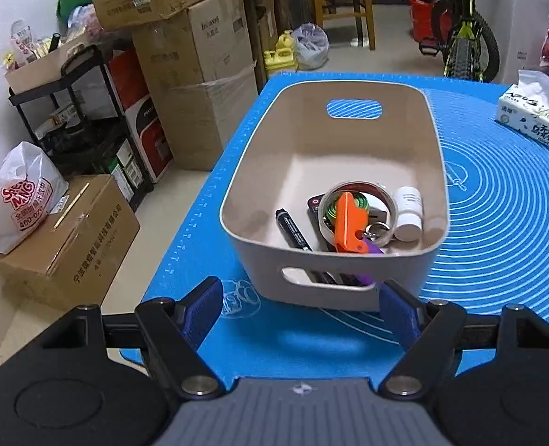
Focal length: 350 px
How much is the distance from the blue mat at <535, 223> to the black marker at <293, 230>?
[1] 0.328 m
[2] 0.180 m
1

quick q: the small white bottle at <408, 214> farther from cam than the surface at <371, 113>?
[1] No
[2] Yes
1

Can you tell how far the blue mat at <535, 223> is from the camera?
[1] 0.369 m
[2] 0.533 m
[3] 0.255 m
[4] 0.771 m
1

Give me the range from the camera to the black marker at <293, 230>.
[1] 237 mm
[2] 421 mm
2

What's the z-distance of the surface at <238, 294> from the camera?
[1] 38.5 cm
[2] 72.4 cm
1

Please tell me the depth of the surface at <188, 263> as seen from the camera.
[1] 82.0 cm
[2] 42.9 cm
2

